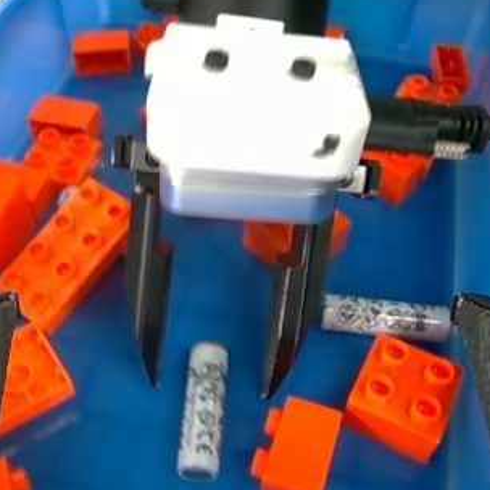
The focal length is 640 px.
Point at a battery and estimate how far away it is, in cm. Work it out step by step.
Position in the image: (203, 410)
Edges: (197, 477), (208, 342)
Size in pixels = √((208 − 197)² + (477 − 342)²) = 135 px
True size ≈ 4.5 cm
Depth = focal length × true size / size in pixels = 640 × 4.5 / 135 = 21.3 cm
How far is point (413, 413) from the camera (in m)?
0.192
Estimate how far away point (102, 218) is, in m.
0.246
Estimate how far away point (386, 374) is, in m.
0.204
